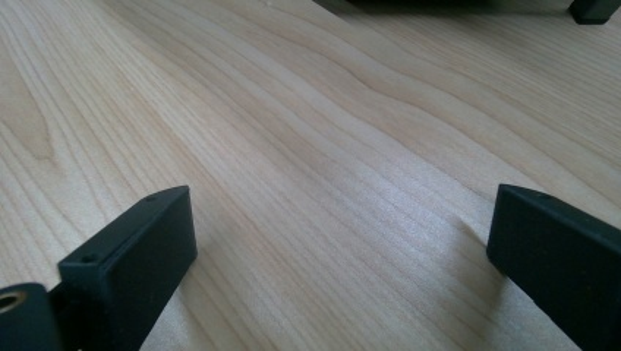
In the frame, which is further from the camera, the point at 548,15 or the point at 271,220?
the point at 548,15

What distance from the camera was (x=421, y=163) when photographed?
0.417 ft

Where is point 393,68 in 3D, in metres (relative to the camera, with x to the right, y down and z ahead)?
(0.041, -0.053, 0.158)

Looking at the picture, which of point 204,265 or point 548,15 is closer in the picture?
point 204,265

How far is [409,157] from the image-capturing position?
0.129m

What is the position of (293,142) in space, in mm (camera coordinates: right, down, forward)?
(-7, -13, 130)

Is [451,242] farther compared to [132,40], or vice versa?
[132,40]

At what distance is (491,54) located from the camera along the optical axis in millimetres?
167

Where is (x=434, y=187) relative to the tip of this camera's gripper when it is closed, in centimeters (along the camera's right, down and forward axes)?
(3.9, -0.2, 0.9)

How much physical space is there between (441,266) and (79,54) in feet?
0.633

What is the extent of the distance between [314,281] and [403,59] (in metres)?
0.121

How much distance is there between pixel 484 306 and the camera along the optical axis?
3.92 inches

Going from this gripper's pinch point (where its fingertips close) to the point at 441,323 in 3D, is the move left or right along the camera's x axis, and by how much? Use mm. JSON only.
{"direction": "right", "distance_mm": 31}

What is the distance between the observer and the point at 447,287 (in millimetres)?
103

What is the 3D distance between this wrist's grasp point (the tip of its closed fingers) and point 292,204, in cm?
1.6

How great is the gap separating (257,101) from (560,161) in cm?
13.0

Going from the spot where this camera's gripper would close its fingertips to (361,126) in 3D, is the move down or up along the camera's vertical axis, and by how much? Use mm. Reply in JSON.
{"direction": "up", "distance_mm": 27}

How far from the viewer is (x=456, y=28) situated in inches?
7.05

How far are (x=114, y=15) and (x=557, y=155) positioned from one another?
23.3 cm

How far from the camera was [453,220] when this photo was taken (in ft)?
0.375

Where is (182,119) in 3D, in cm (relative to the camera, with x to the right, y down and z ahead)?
(-5.4, -2.4, 13.6)

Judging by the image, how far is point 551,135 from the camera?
5.43 inches

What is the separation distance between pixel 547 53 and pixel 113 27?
0.770 ft

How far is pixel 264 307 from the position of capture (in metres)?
0.098

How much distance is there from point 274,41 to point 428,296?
0.457 ft
